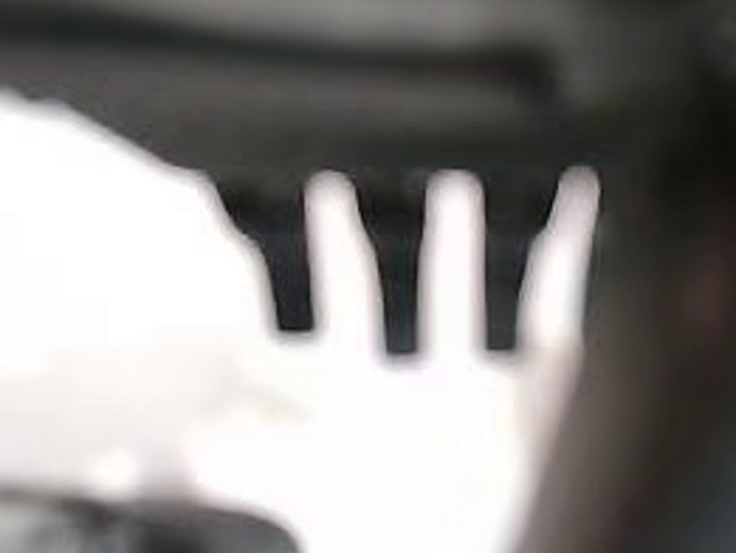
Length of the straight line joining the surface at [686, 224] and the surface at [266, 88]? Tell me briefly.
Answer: Straight line: 28 mm.
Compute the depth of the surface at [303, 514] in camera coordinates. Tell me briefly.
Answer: Around 502 mm.
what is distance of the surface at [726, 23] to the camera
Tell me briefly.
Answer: Looks like 51 mm.
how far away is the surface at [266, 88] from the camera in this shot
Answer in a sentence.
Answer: That's 59 mm.
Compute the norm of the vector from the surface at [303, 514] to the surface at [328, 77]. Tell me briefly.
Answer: About 472 mm apart.
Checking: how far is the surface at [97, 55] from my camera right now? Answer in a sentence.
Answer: I'd estimate 57 mm.
